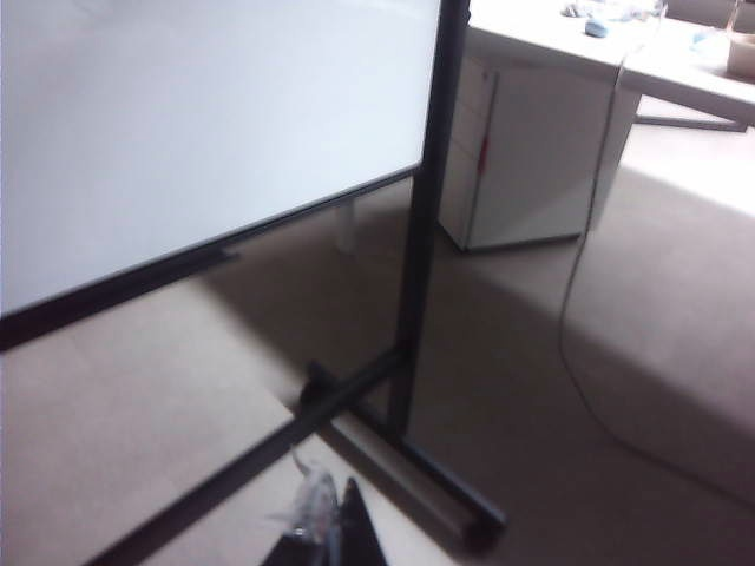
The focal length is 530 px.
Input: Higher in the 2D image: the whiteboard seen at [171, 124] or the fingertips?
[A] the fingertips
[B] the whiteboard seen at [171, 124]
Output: B
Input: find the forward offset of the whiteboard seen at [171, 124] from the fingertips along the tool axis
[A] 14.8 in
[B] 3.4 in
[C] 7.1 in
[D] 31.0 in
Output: A
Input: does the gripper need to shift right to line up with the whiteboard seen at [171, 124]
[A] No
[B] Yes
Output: A
